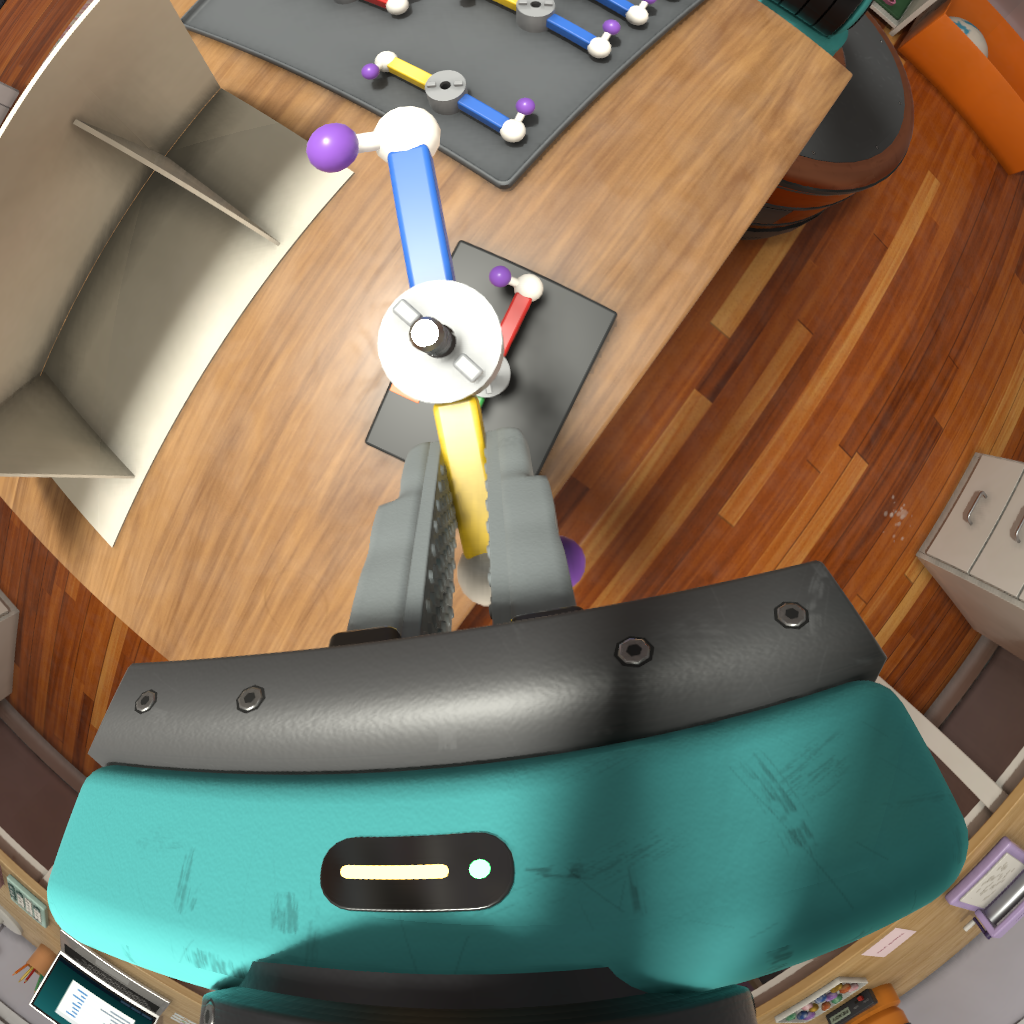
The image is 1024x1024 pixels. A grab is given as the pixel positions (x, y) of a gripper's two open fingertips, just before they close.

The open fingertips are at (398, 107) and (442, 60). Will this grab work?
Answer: Yes

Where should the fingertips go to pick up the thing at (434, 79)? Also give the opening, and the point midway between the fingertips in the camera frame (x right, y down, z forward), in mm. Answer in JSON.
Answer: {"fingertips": [[431, 122], [467, 75]], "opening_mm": 54, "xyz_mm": [-50, -332, 330]}

